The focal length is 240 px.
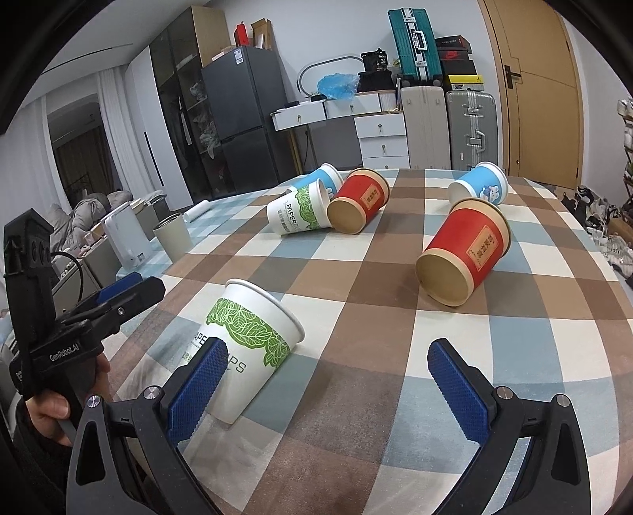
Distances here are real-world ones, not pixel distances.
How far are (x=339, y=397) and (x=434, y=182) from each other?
18.33 inches

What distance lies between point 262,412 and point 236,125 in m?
2.23

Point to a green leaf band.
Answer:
(247,342)

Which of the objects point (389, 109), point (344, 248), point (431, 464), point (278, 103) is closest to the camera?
point (431, 464)

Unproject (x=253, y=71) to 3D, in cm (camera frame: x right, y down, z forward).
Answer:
(-60.0, -165.6, 141.0)

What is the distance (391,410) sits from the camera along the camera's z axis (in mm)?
138

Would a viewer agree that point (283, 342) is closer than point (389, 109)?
Yes

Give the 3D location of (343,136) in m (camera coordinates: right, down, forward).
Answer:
(0.145, -1.183, 1.870)

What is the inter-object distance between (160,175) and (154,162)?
0.21 m

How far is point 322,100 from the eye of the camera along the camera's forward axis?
1.50 meters

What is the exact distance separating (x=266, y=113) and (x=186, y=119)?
1115mm

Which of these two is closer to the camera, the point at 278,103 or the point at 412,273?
the point at 412,273

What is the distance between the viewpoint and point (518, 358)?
13.5 centimetres

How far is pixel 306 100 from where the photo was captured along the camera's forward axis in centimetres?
178.6

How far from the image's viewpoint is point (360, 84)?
138.5 cm

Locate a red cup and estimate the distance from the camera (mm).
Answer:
(463, 253), 167 mm

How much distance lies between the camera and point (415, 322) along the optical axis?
19.3 centimetres

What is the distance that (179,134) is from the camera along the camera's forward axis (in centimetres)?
205.1

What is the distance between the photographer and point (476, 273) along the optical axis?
0.17m
